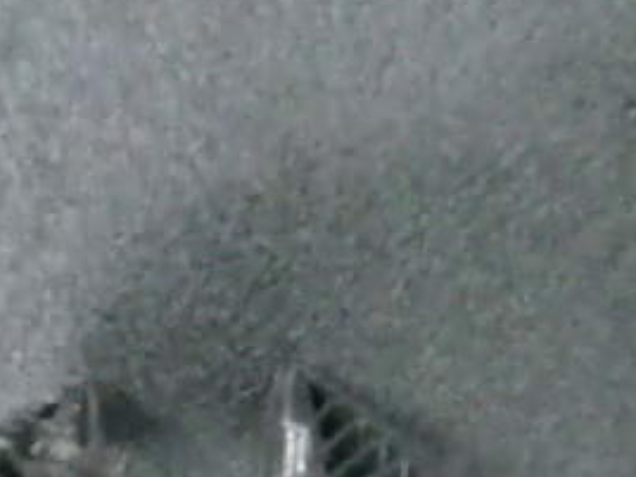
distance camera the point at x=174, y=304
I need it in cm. 11.8
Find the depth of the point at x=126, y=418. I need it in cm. 12.1
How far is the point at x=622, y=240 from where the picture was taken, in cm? 11.9
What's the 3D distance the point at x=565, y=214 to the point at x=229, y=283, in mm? 37
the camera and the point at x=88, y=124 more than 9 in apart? no
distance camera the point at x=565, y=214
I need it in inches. 4.6
